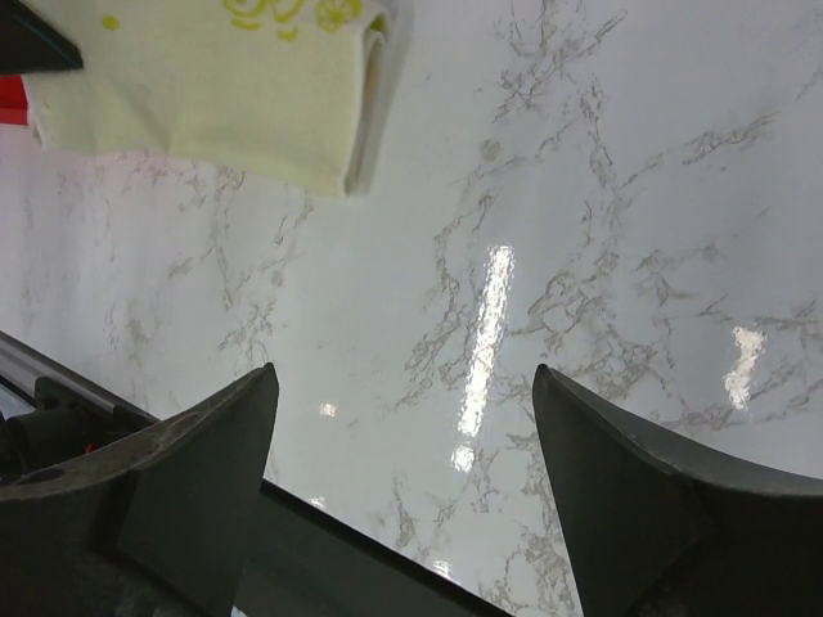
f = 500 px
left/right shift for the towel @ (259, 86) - 10.3 cm to the left
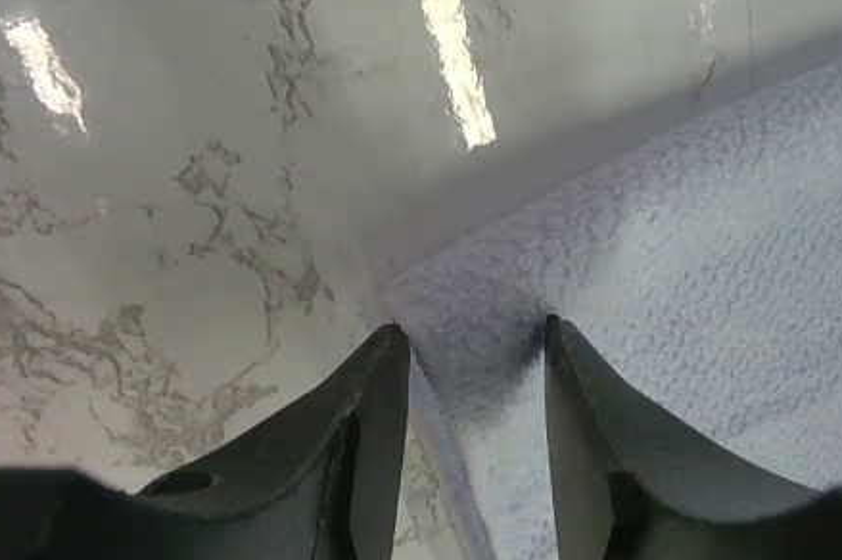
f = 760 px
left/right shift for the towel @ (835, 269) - 9.5 cm to the right
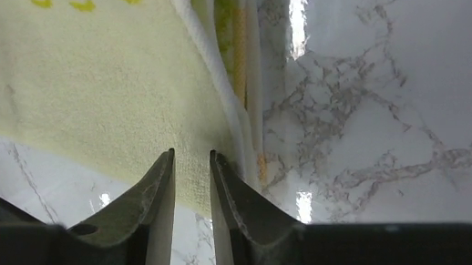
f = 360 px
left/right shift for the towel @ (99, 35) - 4.1 cm to the left
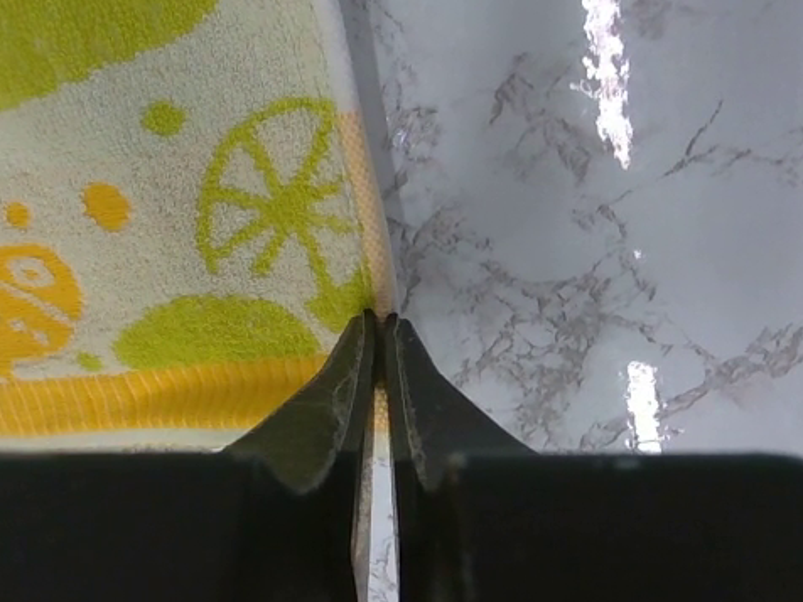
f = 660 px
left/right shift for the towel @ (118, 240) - 6.2 cm to the left
